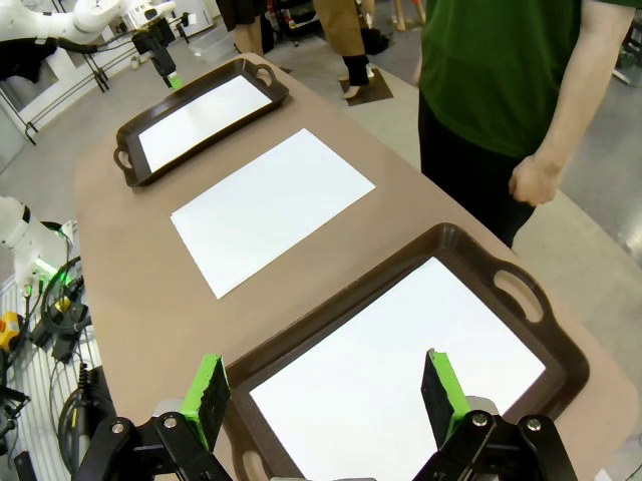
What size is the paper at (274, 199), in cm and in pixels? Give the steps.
Actual size ~ 29.9 cm
Endpoints: (193, 258), (337, 155)
Apparent size = sqrt((337 - 193)**2 + (258 - 155)**2) = 177 px
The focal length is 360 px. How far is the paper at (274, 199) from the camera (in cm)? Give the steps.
Distance from the camera = focal length * actual size / apparent size = 360 * 29.9 / 177 = 60.8 cm
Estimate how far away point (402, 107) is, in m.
1.95
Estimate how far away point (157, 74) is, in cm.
318.8
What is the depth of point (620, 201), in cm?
140.5
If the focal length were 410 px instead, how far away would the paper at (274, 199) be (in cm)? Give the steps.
Distance from the camera = focal length * actual size / apparent size = 410 * 29.9 / 177 = 69.3 cm
